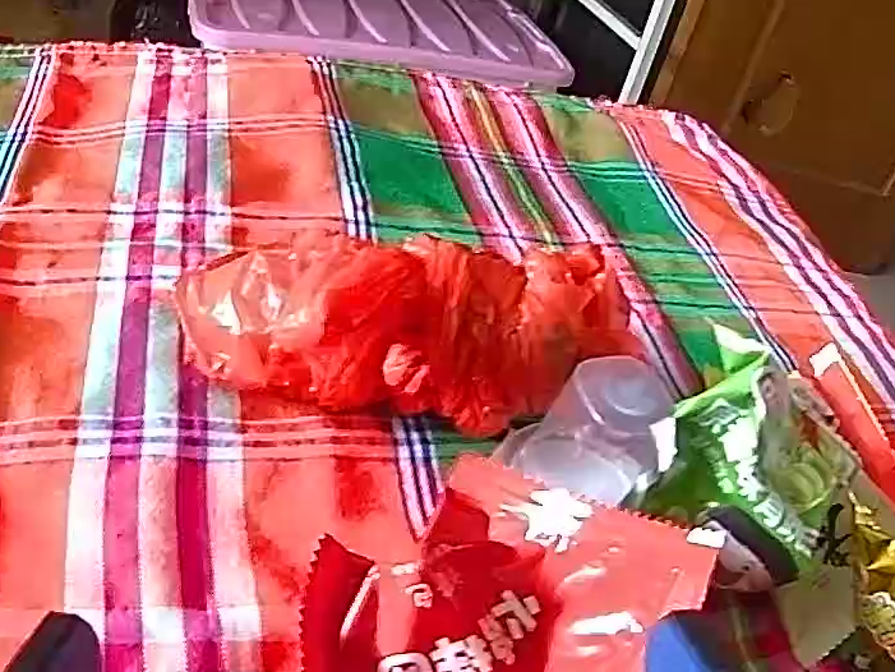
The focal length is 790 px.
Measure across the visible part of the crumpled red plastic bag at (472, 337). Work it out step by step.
True size ~ 12.0 cm
Edge pixels: (177, 314), (638, 350)
Size in the image = sqrt((638 - 177)**2 + (350 - 314)**2) = 462 px
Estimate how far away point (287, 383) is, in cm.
19.8
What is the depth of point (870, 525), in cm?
17.0
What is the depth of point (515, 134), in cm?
35.6
